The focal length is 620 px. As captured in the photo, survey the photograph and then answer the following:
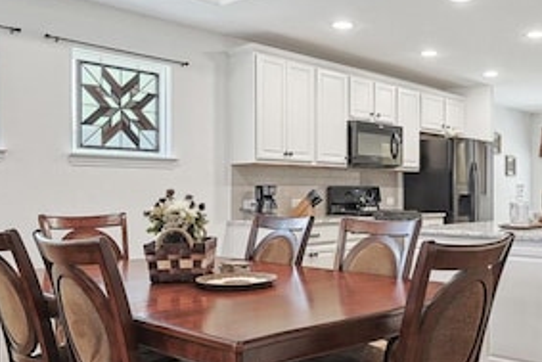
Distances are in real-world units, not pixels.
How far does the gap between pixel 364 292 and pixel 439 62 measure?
3962 mm

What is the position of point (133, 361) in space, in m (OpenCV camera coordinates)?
(-0.35, 0.48, 1.72)

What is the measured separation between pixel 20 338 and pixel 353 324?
1.28m

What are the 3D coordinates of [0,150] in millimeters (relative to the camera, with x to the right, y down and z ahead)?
(-1482, -166, 3804)

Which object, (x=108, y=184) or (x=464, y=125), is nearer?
(x=108, y=184)

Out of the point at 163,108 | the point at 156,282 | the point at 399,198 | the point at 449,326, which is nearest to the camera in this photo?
the point at 449,326

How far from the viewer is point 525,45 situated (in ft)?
15.8

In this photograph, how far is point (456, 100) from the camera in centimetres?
648

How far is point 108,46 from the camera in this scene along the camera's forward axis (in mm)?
4284

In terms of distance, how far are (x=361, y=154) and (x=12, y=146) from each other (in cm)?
268

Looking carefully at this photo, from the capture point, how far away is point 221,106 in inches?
191

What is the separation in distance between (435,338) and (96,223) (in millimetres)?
2322

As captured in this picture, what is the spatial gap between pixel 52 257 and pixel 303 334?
745mm

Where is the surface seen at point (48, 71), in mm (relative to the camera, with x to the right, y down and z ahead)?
(-1297, -650, 4028)

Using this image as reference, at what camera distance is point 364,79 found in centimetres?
544

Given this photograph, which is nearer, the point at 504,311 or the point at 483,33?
the point at 504,311

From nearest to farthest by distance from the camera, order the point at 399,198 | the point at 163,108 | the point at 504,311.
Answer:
the point at 504,311, the point at 163,108, the point at 399,198

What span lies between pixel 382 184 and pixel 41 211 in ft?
10.8

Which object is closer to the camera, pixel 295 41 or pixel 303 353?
pixel 303 353

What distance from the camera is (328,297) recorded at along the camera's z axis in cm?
199

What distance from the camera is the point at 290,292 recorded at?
2137 millimetres

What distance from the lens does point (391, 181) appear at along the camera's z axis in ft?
20.6

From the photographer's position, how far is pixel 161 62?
4575 mm
